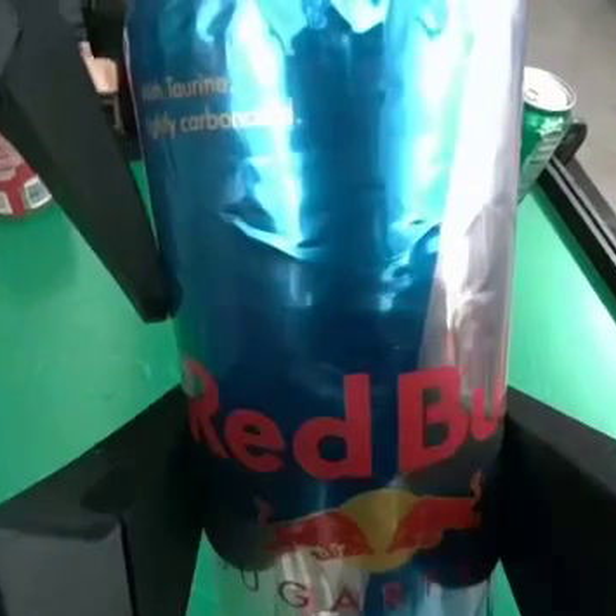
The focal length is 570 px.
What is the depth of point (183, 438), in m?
0.080
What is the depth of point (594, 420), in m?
0.395
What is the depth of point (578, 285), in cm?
47.4
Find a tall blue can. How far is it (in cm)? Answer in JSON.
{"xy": [330, 106], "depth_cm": 5.9}
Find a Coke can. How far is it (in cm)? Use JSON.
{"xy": [11, 193], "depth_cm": 39.4}
